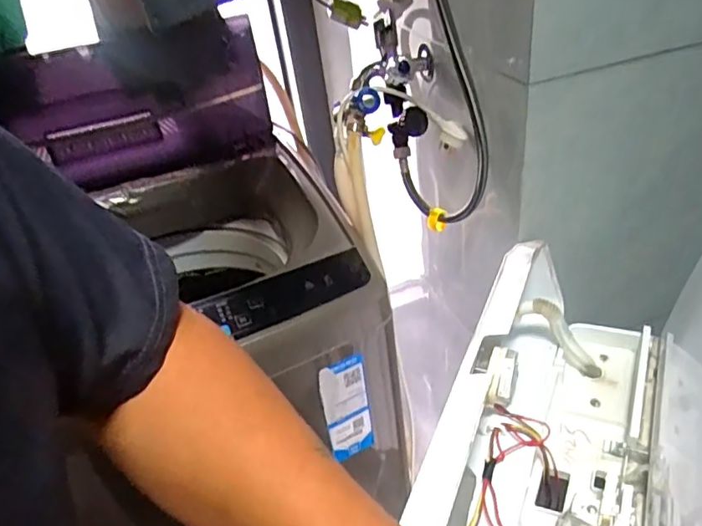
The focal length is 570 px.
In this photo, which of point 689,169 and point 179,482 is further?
point 689,169

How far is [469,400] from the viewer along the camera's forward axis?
0.436 metres

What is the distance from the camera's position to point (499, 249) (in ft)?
2.432

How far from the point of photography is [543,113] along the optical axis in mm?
555

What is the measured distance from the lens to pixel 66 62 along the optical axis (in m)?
0.771

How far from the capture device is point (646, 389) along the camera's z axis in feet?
1.684

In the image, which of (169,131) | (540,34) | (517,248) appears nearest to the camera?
(540,34)

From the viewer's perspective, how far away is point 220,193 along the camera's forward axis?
0.991 metres

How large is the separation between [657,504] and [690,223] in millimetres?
440

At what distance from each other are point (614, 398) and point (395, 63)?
1.438 feet

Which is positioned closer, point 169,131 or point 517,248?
point 517,248

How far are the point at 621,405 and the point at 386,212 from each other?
0.750 metres

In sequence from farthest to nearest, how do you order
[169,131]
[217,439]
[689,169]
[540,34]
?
[169,131] > [689,169] > [540,34] > [217,439]

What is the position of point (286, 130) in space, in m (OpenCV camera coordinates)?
(-0.109, -0.226, 1.010)

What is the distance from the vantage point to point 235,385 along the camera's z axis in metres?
0.321

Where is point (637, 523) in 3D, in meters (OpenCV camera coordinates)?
(0.226, 0.206, 0.416)

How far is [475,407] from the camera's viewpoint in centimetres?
42.9

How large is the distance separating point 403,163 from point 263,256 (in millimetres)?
349

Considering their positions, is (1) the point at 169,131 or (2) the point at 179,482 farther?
(1) the point at 169,131

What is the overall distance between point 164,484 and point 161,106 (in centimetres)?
65.9

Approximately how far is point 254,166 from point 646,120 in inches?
23.87

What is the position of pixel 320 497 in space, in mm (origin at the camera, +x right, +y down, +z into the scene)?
(-15, 120, 286)

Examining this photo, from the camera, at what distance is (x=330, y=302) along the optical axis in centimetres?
66.7
